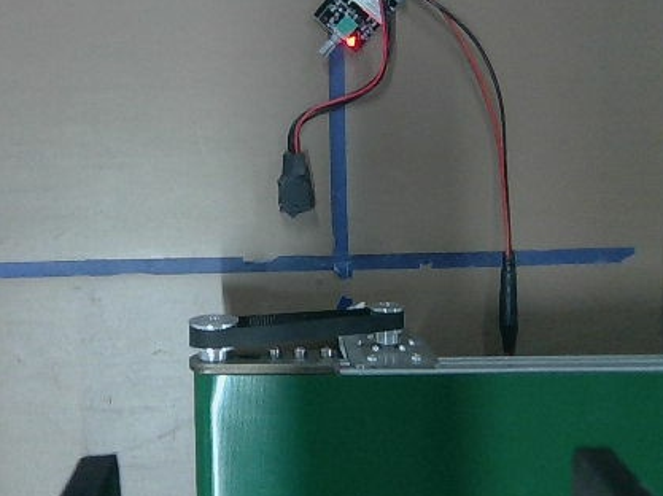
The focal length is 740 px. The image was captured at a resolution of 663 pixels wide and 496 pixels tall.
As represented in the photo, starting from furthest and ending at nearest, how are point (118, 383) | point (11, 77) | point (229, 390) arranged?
point (118, 383) > point (11, 77) > point (229, 390)

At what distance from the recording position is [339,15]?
0.440 m

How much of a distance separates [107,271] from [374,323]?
171mm

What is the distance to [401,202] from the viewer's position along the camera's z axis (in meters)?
0.465

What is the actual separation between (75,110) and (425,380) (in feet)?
0.864

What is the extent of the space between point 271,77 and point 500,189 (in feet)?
0.522

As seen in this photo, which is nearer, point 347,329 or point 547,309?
point 347,329

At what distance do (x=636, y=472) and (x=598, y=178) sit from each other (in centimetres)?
17.3

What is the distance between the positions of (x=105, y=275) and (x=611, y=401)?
0.997 feet

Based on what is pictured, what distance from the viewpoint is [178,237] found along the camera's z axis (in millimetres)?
459

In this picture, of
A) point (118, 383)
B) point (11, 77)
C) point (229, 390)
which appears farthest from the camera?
point (118, 383)

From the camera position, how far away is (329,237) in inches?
18.31

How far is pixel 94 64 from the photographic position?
0.441 metres

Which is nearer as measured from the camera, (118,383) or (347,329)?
(347,329)

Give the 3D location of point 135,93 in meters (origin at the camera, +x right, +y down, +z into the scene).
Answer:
(-0.121, -0.096, 0.445)

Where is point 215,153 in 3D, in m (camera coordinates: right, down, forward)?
(-0.072, -0.059, 0.453)

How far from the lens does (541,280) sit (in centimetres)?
47.8

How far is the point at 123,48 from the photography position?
44.0cm

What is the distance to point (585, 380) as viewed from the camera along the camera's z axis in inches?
16.26

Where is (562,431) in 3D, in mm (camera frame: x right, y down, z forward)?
(125, 99, 416)

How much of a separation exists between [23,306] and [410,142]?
266 millimetres

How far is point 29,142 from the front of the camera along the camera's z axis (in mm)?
445

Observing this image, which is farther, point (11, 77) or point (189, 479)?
point (189, 479)
